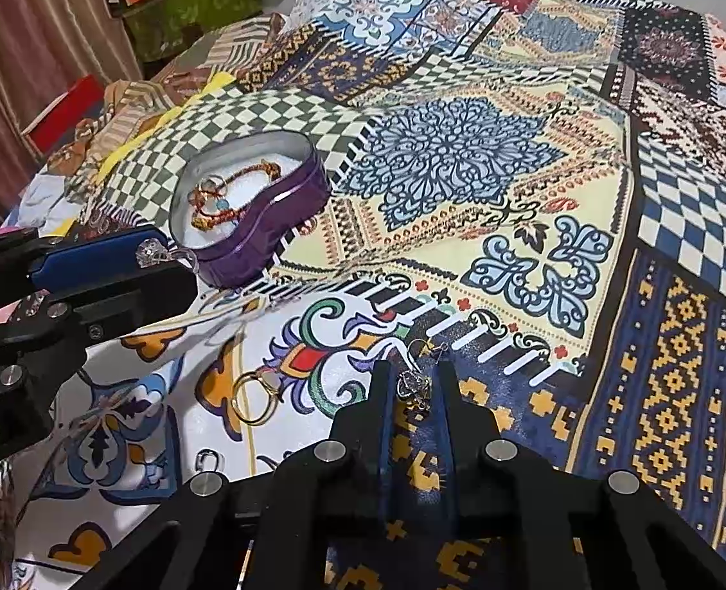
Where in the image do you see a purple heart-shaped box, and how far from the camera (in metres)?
[275, 231], 0.220 metres

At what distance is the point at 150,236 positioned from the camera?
0.14 meters

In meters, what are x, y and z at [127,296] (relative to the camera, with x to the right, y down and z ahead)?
(-0.072, 0.001, 0.105)

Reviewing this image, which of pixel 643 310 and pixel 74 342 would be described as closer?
pixel 74 342

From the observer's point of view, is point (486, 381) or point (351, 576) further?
point (486, 381)

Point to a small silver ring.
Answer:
(209, 459)

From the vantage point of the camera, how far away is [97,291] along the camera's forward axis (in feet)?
0.33

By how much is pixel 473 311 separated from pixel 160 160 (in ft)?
0.97

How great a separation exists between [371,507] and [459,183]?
18.2 centimetres

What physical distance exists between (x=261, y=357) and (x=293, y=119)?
220 mm

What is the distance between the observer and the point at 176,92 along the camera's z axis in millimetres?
815

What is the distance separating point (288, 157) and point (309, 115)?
92 millimetres

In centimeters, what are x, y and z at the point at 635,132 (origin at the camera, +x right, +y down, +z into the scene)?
(19.3, -11.6, 21.7)

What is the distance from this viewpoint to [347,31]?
16.01 inches

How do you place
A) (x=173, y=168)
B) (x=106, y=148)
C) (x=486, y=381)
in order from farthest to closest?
(x=106, y=148)
(x=173, y=168)
(x=486, y=381)

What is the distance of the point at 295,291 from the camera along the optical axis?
7.42 inches

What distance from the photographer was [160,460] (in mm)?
128

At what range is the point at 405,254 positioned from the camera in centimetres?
16.8

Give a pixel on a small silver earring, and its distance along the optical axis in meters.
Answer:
[416, 382], 0.129 meters

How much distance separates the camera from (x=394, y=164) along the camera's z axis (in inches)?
9.24
